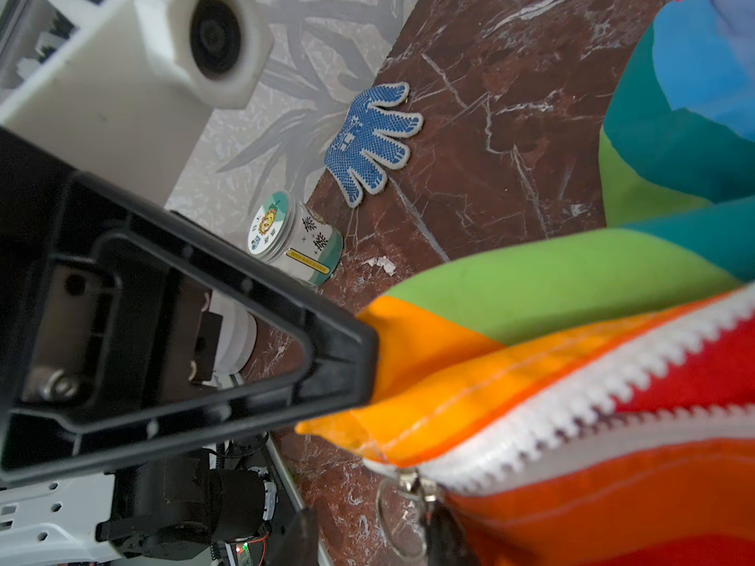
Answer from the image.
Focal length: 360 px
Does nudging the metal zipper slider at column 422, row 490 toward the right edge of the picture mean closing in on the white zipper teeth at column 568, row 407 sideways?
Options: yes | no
yes
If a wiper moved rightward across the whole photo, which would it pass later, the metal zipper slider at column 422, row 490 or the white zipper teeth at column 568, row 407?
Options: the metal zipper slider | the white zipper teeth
the white zipper teeth
